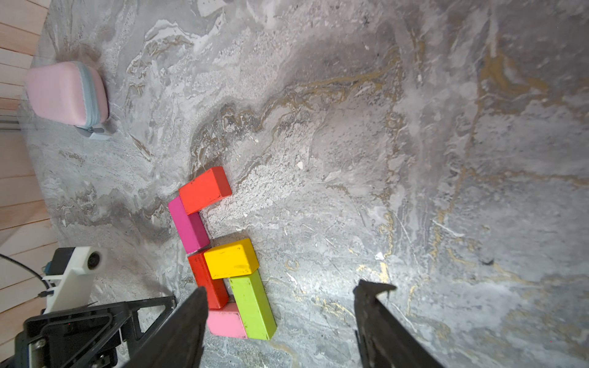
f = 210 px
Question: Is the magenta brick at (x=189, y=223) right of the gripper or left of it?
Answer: left

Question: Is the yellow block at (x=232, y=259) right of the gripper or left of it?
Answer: left

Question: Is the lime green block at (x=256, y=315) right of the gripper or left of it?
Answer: left

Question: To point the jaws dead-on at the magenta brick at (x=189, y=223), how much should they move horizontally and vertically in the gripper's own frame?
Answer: left: 4.2 inches, then down: 2.1 inches

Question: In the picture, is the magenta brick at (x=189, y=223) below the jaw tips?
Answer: no

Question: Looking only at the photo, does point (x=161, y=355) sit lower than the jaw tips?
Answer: yes

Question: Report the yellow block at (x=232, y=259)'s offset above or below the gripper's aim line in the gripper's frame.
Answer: down: 2.8 inches

